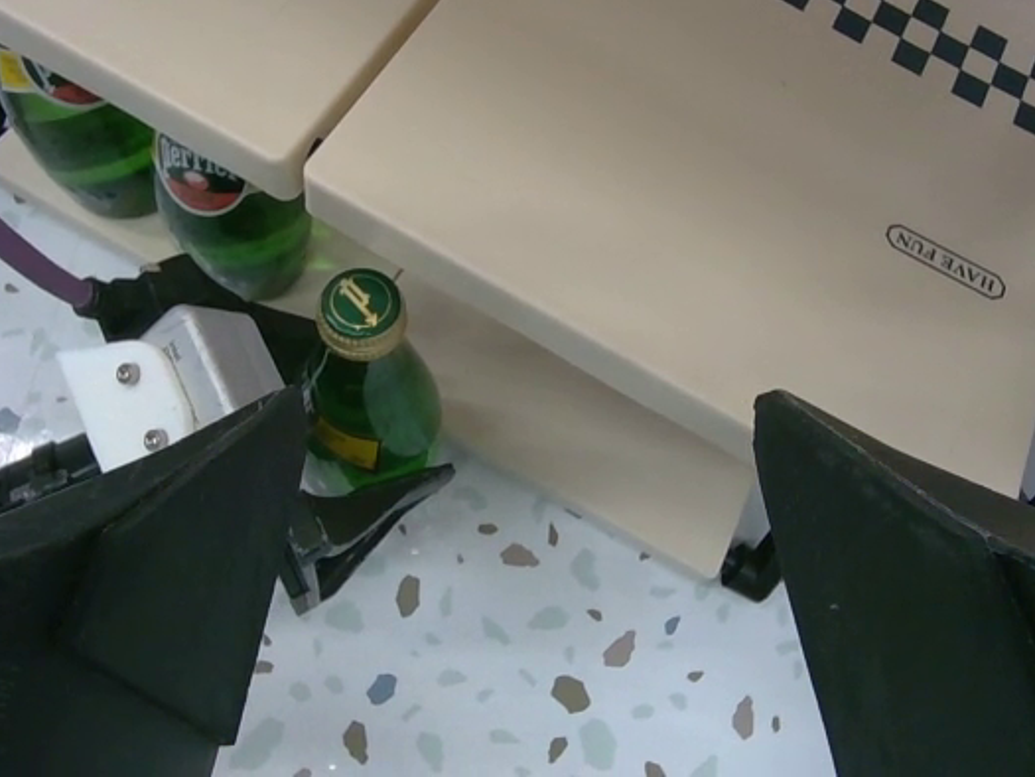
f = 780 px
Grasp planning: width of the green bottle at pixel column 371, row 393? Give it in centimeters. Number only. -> 5.1
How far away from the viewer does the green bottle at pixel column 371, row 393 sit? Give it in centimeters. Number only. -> 28.2
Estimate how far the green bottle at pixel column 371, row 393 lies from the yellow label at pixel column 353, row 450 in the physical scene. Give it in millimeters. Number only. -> 30
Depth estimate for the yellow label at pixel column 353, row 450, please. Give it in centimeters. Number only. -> 29.8
